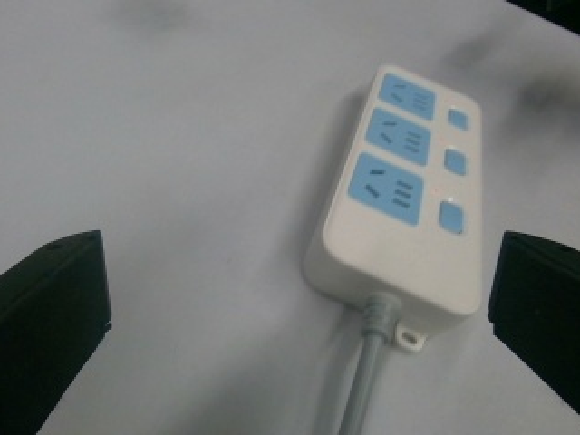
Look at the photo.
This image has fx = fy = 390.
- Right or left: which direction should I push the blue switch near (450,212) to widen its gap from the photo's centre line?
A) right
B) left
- A) right
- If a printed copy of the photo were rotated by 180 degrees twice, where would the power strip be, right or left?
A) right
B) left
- A) right
